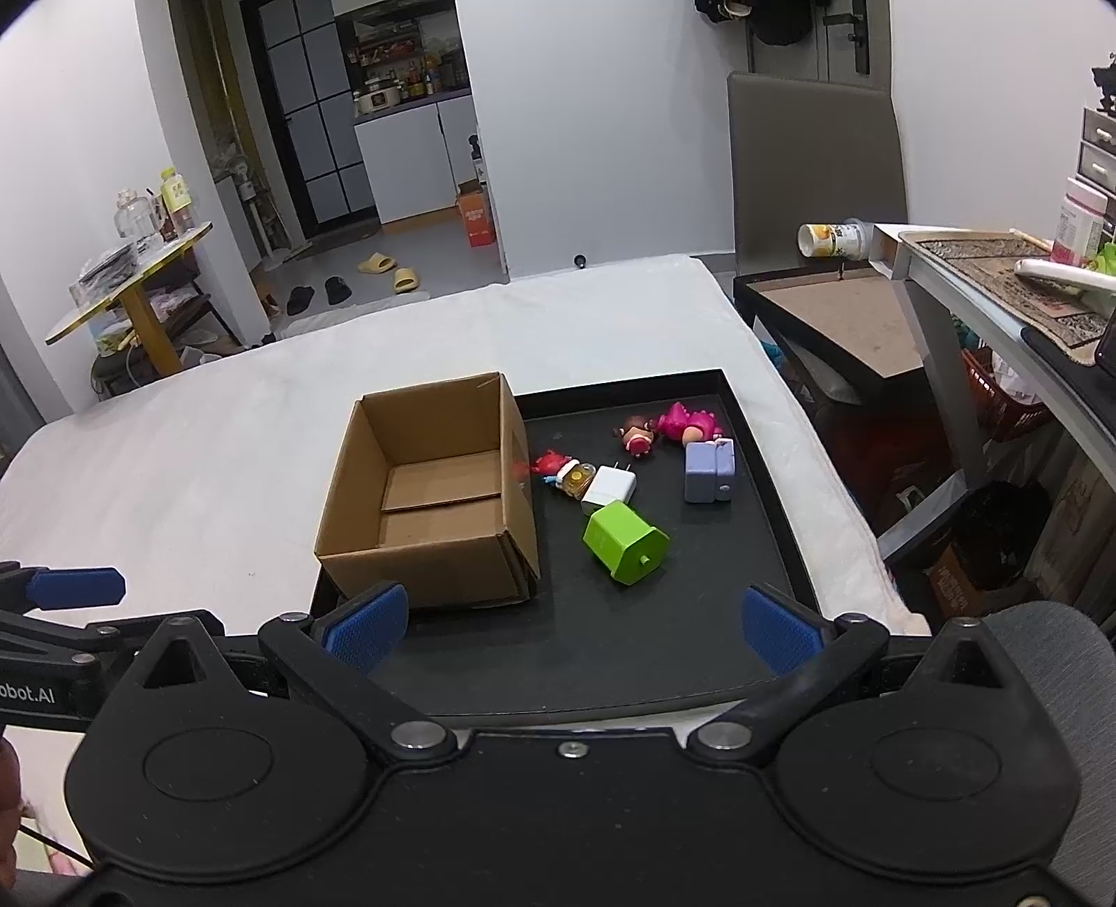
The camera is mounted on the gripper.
which is deeper the empty open cardboard box at (433, 496) or the green block at (623, 543)
A. the empty open cardboard box
B. the green block

A

Farther one, the white-covered table at (175, 454) or the lilac cube at (709, 471)?
A. the lilac cube
B. the white-covered table

B

Depth of the white charger plug at (609, 487) from the viewer?
A. 481 millimetres
B. 941 millimetres

A

Can you see whether the black tray at (627, 656) or the red-and-yellow toy at (564, 475) is farther from the camera?
A. the black tray
B. the red-and-yellow toy

B

What is the distance between the camera and the small doll at (637, 438)?
A. 725 millimetres
B. 361 millimetres
C. 1026 millimetres
D. 512 millimetres

D

Would you say the lilac cube at (709, 471) is wider than 20 millimetres?
A. Yes
B. No

A

